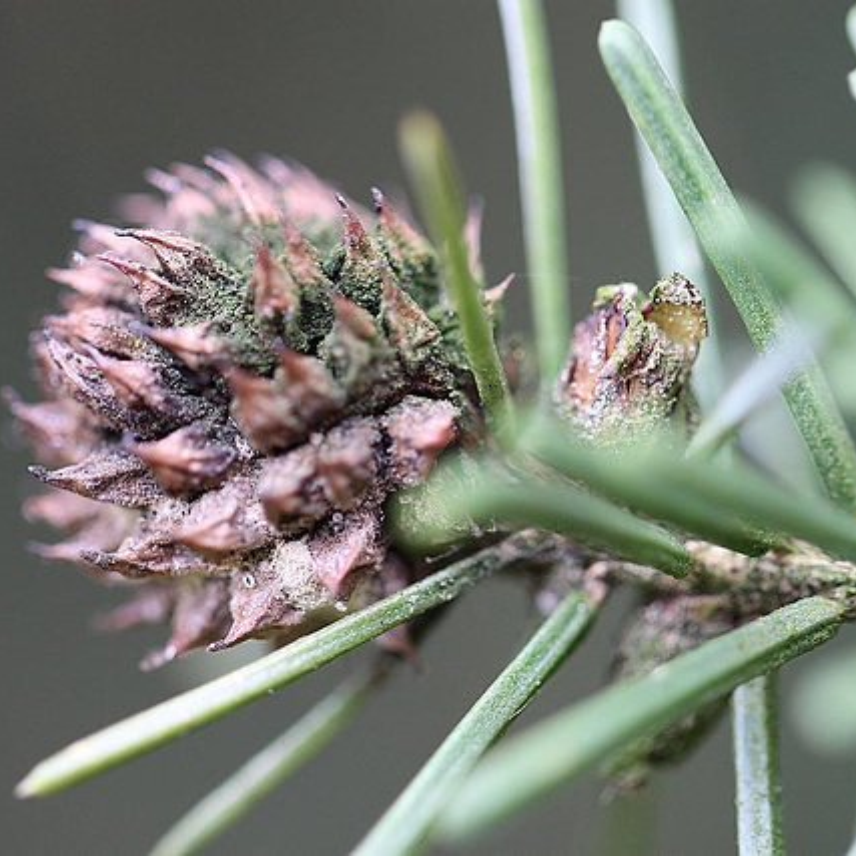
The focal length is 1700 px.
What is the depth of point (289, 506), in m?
0.054
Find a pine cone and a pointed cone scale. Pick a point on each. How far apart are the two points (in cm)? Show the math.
Pine cone: pixel (241, 403), depth ~ 5.3 cm
Pointed cone scale: pixel (105, 480), depth ~ 5.7 cm
Offset in the image plane ~ 0.5 cm
Depth offset = 5.7 - 5.3 = 0.4 cm
Straight-line distance = sqrt(offset in the image plane**2 + depth offset**2) = sqrt(0.5**2 + 0.4**2) = 0.6 cm
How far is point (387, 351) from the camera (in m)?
0.055
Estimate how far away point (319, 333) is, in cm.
5.6
